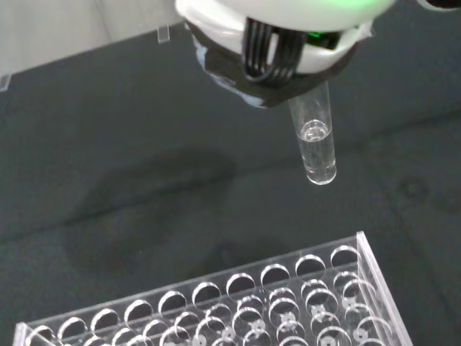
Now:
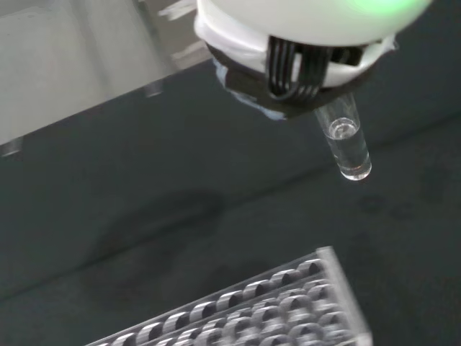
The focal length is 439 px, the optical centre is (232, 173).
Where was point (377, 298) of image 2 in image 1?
[411, 299]
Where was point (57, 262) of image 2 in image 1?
[37, 215]
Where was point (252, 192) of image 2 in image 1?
[269, 161]
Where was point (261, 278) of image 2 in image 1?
[278, 261]
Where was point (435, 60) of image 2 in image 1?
out of view
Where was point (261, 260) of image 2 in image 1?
[274, 239]
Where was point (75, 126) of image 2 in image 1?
[73, 67]
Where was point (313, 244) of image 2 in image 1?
[338, 228]
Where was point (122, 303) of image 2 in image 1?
[107, 271]
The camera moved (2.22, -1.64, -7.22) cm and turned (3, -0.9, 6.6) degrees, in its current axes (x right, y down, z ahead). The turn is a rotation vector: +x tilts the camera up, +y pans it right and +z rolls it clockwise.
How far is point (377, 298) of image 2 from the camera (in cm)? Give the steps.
Match in image 1: (411, 299)
Lens distortion: small
Corrected for the turn = (411, 299) rotated by (-3, 0.9, -6.6) degrees = (437, 303)
Parallax in x = 437 - 377 = 60 px
Pixels from centre = 437 - 232 = 205 px
Depth = (focal length · move right - pixels from centre · move ahead) / parallax = (439 · 2.22 - 205 · (-7.22)) / 60 = (974.58 - (-1480.1)) / 60 = 2454.68 / 60 = 40.9 cm
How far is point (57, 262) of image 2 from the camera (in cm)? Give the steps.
Match in image 1: (37, 215)
Lens distortion: small
Corrected for the turn = (37, 215) rotated by (-3, 0.9, -6.6) degrees = (51, 260)
Parallax in x = 51 - 57 = -6 px, too small to triangulate
Estimated depth ≈ 55.3 cm
